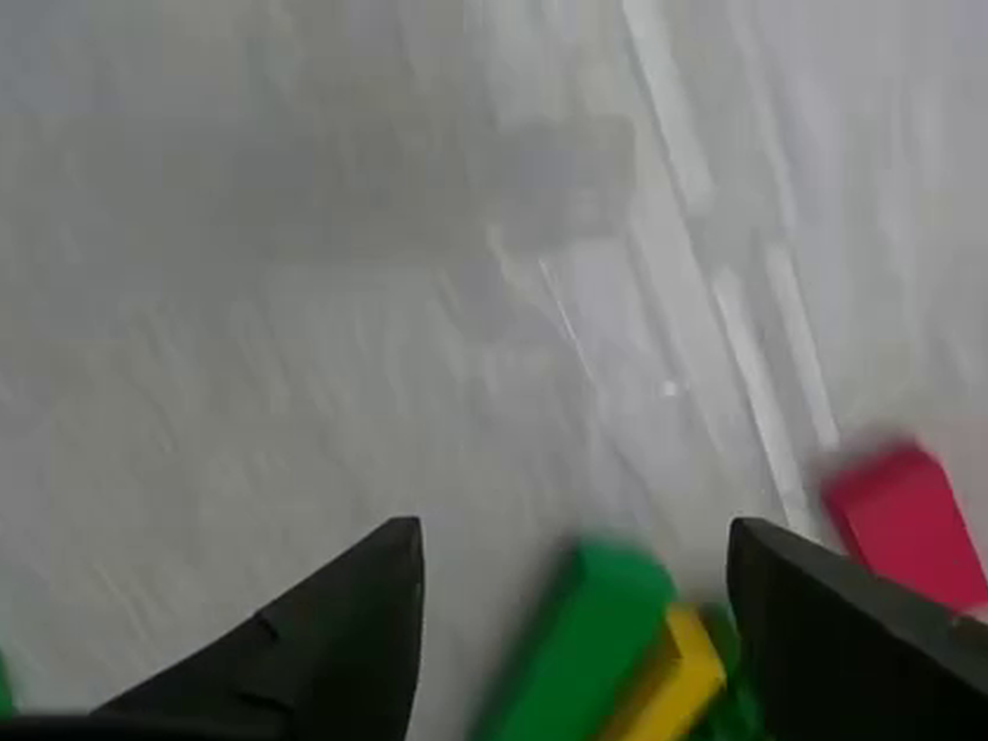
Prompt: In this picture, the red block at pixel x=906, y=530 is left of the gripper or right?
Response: Right

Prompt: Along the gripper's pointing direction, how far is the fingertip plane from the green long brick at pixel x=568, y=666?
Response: 91 millimetres

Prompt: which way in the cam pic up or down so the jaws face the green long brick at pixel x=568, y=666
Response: Down

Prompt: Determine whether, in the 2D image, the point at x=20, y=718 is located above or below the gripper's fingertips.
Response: Below

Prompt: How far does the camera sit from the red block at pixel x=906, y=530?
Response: 217 millimetres

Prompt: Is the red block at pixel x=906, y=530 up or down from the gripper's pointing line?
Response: Down

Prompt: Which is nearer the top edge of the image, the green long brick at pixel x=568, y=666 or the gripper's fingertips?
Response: The gripper's fingertips

